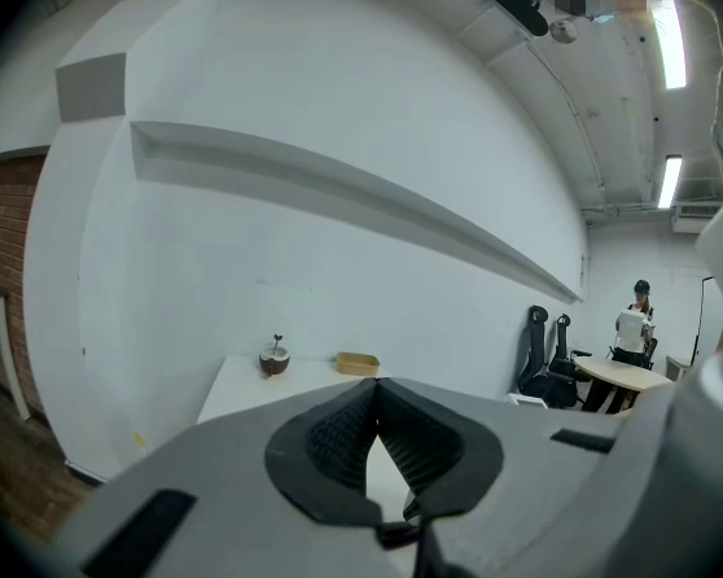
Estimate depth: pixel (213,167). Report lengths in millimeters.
Around 559 mm.
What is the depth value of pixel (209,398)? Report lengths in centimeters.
40.0 cm, roughly.
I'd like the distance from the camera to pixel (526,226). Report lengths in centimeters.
113.7 cm, roughly.
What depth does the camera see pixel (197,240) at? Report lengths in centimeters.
Estimated at 58.0 cm.
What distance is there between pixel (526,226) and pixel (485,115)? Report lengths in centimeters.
They're about 84.5 cm apart.
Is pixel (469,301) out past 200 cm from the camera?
Nope.
